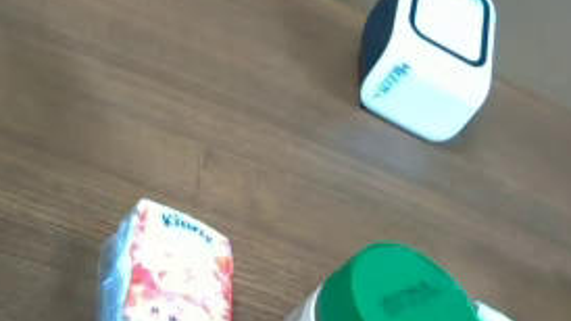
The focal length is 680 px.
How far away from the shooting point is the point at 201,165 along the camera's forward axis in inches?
15.64

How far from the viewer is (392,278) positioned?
27.8 centimetres

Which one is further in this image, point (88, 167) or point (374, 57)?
point (374, 57)

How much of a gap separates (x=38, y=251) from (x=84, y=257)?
22 mm

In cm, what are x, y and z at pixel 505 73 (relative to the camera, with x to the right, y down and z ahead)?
(22.3, -8.9, 74.0)

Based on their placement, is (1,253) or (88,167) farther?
(88,167)

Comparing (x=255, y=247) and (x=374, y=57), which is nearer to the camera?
(x=255, y=247)

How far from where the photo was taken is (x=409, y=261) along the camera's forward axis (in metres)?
0.29

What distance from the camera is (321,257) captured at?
15.78 inches

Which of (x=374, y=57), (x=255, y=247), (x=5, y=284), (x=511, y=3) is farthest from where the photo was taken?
(x=511, y=3)

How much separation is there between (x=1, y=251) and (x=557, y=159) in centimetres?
53.7

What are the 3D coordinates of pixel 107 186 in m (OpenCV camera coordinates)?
(-0.094, 0.014, 0.346)

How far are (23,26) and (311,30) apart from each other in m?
0.27

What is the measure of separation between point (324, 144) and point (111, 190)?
181 mm

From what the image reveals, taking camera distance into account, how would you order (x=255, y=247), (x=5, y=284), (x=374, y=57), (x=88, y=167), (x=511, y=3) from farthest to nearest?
(x=511, y=3), (x=374, y=57), (x=255, y=247), (x=88, y=167), (x=5, y=284)

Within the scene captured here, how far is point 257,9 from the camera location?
567 mm

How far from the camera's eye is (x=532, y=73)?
29.16 inches

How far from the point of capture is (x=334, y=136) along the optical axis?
1.629 ft

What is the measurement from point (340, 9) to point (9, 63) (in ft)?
1.18

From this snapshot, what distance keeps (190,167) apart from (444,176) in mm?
228

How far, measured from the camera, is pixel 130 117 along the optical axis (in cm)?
39.3

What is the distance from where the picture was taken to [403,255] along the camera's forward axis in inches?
11.42

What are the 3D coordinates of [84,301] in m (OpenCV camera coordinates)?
(-0.090, 0.063, 0.293)
